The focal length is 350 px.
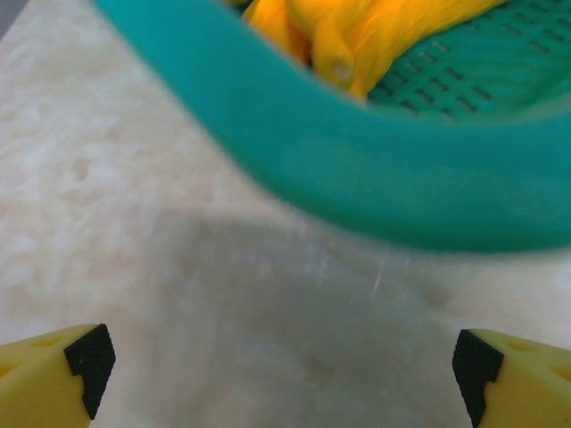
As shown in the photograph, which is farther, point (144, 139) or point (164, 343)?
point (144, 139)

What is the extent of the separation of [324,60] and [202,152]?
0.090 metres

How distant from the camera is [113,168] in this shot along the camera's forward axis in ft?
0.568

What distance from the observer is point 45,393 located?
70 millimetres

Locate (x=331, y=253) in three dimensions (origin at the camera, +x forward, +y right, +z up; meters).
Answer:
(0.139, 0.020, -0.014)

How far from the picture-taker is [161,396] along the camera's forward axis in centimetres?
12.8

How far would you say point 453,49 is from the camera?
159 millimetres

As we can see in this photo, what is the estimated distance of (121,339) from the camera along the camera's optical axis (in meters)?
0.139

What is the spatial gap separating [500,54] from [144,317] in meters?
0.189

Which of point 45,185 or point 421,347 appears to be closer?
point 421,347

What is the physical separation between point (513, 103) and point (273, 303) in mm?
127

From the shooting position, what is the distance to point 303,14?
0.348ft

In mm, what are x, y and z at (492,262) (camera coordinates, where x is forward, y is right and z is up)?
(127, 78, -17)

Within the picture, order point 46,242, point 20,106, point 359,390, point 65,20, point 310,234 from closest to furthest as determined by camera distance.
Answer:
point 359,390 < point 310,234 < point 46,242 < point 20,106 < point 65,20

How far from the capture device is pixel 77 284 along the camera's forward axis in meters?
0.152

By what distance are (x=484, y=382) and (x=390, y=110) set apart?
0.112 metres

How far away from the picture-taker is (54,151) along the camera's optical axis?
0.184 m

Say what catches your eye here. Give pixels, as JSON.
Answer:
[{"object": "turquoise mesh basket", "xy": [357, 178]}]
